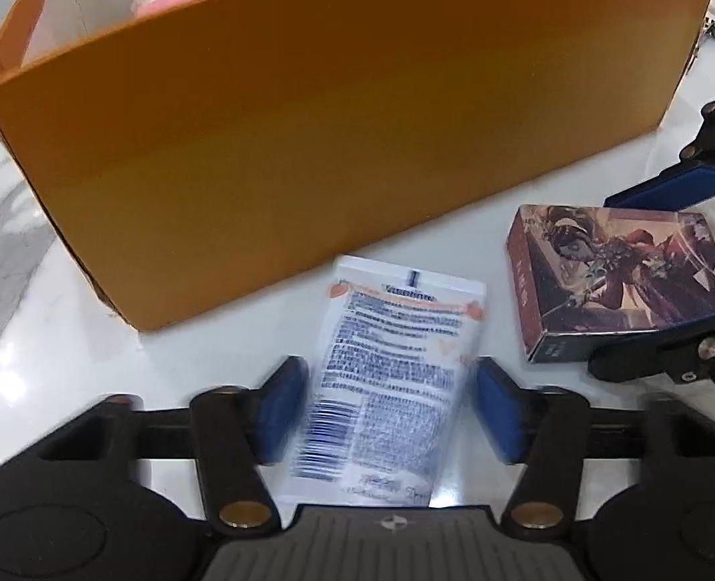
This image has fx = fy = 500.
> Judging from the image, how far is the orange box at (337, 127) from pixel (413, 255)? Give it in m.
0.070 meters
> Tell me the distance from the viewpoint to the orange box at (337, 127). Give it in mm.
148 millimeters
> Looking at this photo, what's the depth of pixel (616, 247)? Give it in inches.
6.6 inches
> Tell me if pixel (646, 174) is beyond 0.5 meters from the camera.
no
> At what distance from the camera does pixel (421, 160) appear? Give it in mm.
178 millimeters
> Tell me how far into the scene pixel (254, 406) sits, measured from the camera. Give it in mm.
103 millimeters
